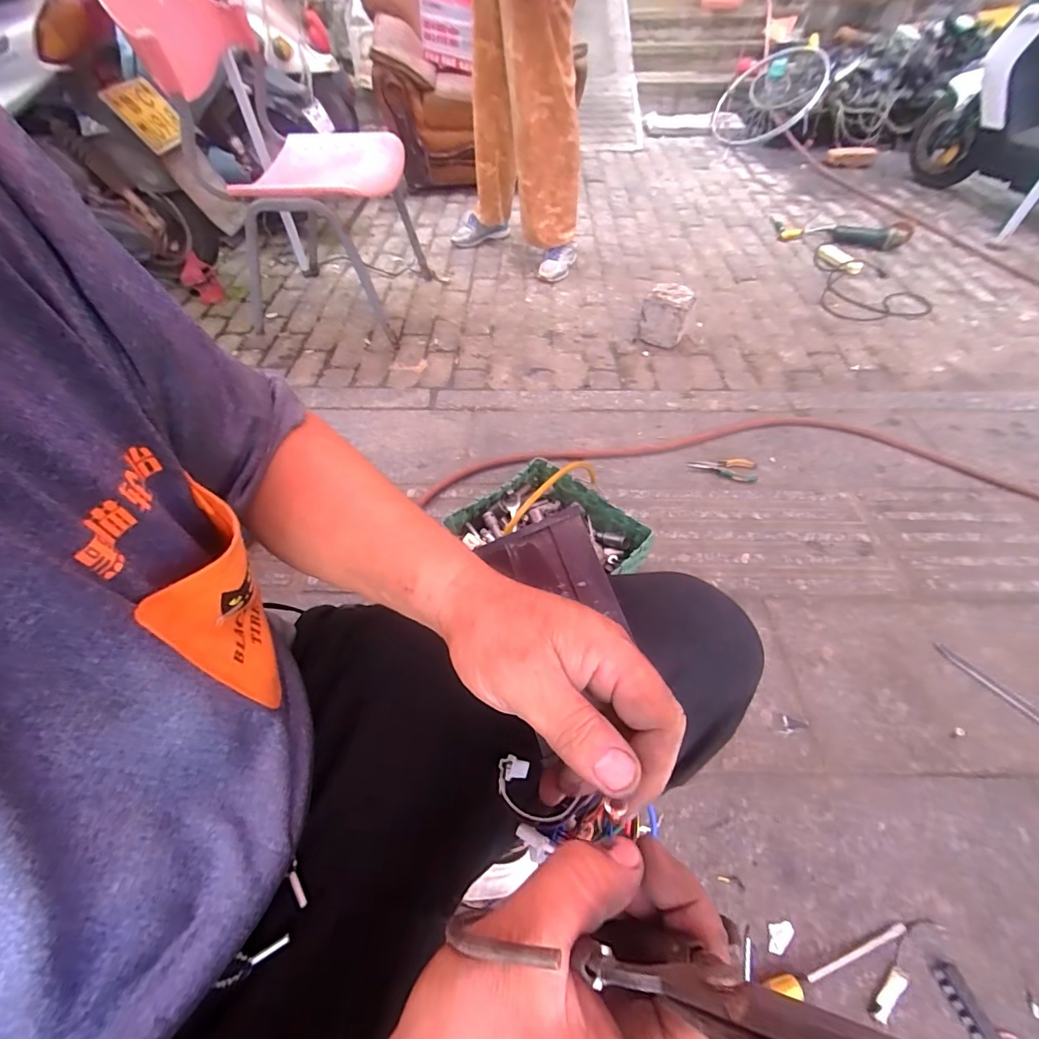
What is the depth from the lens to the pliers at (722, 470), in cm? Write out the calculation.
Opposite edges: (687, 464), (755, 469)
Physical span across the line of sight ≈ 16.6 cm
Span in the image = √((755 - 687)² + (469 - 464)²) = 68 px
Focal length ≈ 460 px
Distance = focal length · physical span / span in the image = 460 · 16.6 / 68 = 112.3 cm
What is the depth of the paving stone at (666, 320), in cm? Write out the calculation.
Opposite edges: (675, 283), (653, 346)
Physical span across the line of sight ≈ 21.7 cm
Span in the image = √((675 - 653)² + (346 - 283)²) = 67 px
Distance = focal length · physical span / span in the image = 460 · 21.7 / 67 = 149.0 cm
